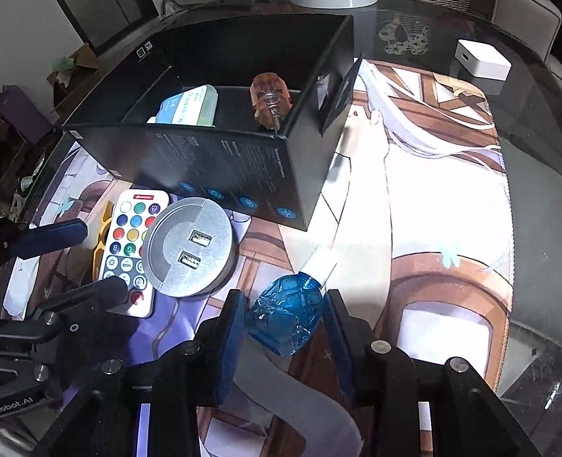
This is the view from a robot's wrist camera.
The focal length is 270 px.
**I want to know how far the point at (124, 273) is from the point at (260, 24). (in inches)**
Approximately 7.4 inches.

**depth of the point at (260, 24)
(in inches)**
The depth is 5.7 inches.

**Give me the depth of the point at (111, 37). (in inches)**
Around 58.8 inches.

